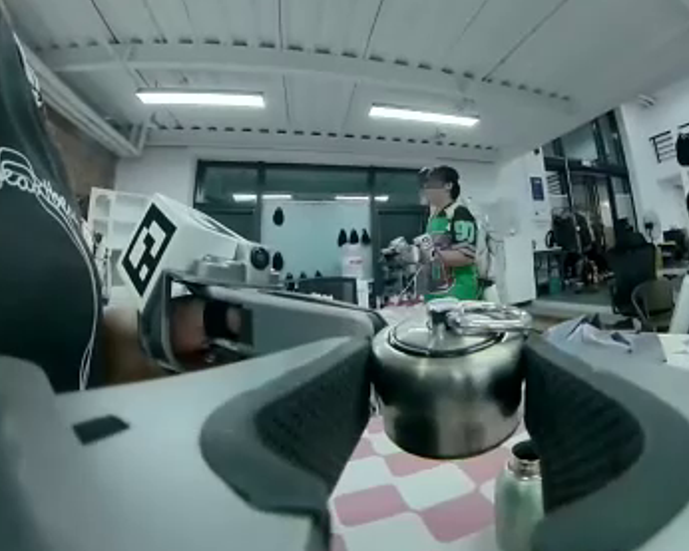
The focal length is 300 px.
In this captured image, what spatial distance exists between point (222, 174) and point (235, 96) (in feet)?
6.807

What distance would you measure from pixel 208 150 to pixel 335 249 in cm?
229.1

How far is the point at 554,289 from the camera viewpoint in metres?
4.051

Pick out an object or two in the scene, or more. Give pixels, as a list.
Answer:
- bottle (516, 508)

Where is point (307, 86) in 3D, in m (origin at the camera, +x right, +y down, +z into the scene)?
(-0.471, -1.827, 2.697)

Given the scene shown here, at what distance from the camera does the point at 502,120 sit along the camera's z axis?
3.092m

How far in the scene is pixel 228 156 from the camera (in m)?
4.148

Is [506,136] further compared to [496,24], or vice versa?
[506,136]

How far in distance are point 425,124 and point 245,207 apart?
9.036 feet

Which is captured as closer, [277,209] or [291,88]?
[291,88]

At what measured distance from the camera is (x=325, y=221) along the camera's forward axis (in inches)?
173.69

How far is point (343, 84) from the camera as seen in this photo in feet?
8.654

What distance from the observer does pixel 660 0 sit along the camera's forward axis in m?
0.733

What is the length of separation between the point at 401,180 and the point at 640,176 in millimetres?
4504

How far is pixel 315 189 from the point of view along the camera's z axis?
4.385 metres

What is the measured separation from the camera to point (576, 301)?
3278 millimetres

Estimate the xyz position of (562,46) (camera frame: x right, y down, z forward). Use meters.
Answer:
(1.756, -1.911, 1.579)

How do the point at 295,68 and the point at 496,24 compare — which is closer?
the point at 496,24
